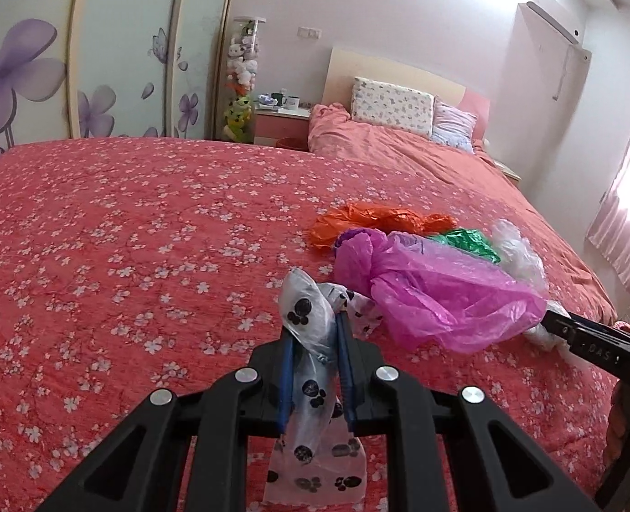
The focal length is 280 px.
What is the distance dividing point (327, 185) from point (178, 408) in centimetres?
32.2

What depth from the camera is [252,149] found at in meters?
0.410

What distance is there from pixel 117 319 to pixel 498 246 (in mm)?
320

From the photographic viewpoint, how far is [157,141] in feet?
1.278

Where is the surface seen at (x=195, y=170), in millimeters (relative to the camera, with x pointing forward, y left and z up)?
(324, 152, 109)

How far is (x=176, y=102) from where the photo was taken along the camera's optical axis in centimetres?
134.8

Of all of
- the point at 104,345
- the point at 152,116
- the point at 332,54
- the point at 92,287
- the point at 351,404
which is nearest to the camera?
the point at 351,404

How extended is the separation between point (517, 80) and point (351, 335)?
309.2cm

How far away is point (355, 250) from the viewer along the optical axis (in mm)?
165

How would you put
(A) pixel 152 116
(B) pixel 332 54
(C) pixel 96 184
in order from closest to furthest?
(C) pixel 96 184 < (A) pixel 152 116 < (B) pixel 332 54

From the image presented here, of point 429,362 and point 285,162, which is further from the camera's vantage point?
point 285,162

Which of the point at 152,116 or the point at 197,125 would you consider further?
the point at 197,125

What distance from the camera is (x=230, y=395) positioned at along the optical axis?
6.8cm

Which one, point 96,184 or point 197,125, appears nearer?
point 96,184

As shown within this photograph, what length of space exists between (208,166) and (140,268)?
199 mm

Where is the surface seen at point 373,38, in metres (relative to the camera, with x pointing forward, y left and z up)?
(1.721, -0.464, 1.733)

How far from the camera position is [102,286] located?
6.44 inches

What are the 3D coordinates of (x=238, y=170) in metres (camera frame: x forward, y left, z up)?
(0.341, 0.099, 0.110)

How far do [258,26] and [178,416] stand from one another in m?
2.460

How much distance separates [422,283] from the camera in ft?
0.512

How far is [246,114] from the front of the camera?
1.949 metres

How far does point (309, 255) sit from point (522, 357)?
0.213m

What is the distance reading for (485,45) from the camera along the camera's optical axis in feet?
5.316
